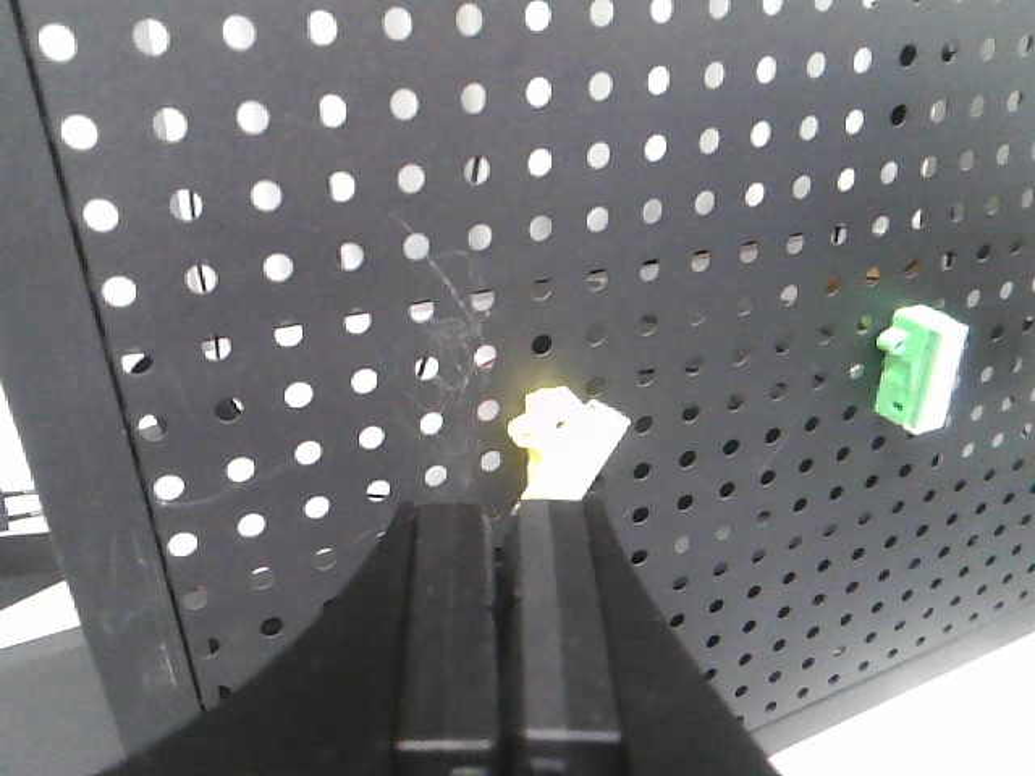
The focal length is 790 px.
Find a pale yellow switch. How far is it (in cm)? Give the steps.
Location: (566, 445)
Endpoints: (512, 420), (599, 473)
Size in the image = √((599 − 512)² + (473 − 420)²) = 102 px
Actual size ≈ 2.7 cm
Depth = focal length × actual size / size in the image = 790 × 2.7 / 102 = 20.9 cm
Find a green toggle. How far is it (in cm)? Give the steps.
Location: (919, 369)
Endpoints: (900, 425), (930, 307)
Size in the image = √((930 − 900)² + (425 − 307)²) = 122 px
Actual size ≈ 3.8 cm
Depth = focal length × actual size / size in the image = 790 × 3.8 / 122 = 24.6 cm
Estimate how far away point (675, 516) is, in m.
0.250
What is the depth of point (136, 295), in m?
0.169
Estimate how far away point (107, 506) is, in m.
0.183
